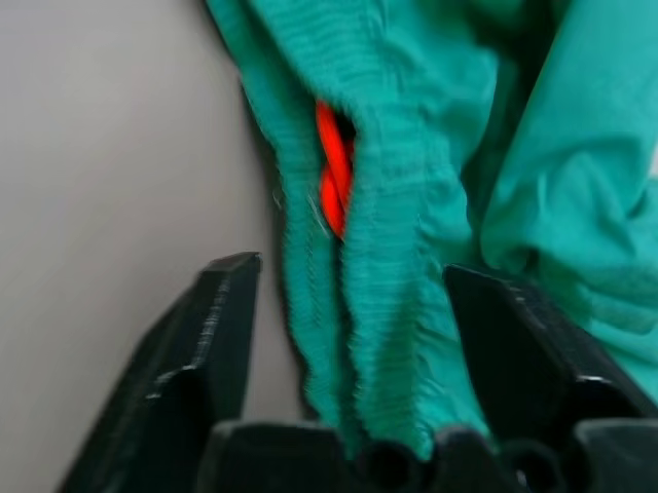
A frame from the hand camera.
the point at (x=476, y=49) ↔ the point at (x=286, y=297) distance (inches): 3.4
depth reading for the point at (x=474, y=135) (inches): 4.4
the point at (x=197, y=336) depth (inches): 2.6
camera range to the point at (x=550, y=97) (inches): 4.1
